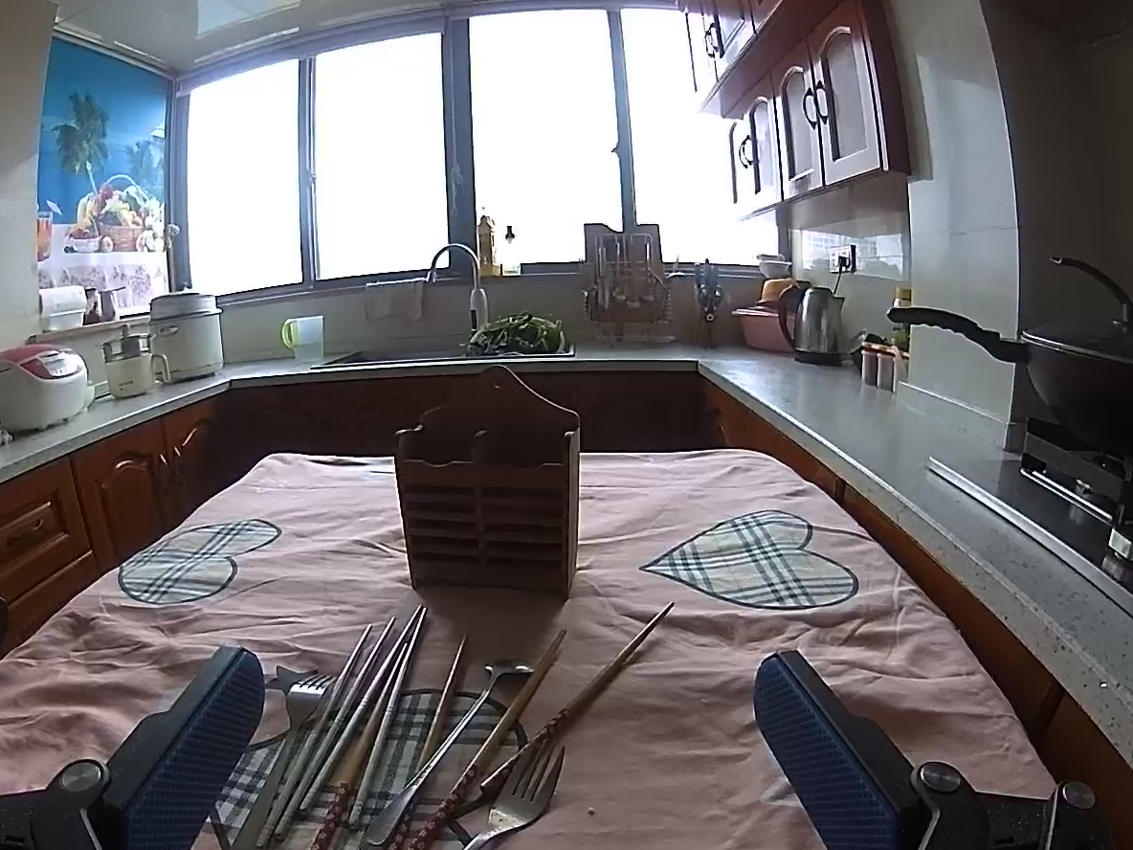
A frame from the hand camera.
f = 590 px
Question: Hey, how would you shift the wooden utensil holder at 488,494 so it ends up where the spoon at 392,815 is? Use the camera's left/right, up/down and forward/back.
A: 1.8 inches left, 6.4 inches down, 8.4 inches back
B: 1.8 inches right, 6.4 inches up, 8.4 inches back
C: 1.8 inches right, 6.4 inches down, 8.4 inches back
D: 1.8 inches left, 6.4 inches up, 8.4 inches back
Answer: A

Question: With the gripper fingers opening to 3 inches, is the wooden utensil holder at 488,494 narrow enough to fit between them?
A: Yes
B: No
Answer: B

